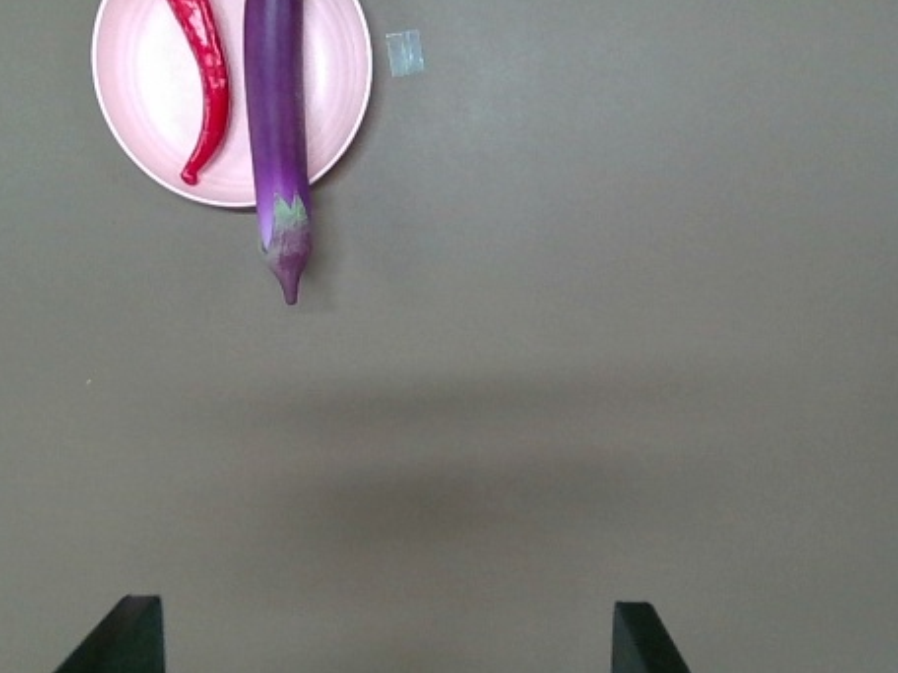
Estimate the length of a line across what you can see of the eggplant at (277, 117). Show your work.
Real span ≈ 3.7 cm
Opposite edges: (248, 119), (303, 117)
Span in pixels = sqrt((303 - 248)^2 + (119 - 117)^2) = 55 px
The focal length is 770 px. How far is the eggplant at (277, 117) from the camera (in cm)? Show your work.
Depth = focal length * real span / span in pixels = 770 * 3.7 / 55 = 51.8 cm
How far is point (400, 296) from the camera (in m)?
0.578
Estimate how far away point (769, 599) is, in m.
0.603
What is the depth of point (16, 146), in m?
0.570
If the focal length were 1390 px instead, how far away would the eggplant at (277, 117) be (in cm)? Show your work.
Depth = focal length * real span / span in pixels = 1390 * 3.7 / 55 = 93.5 cm
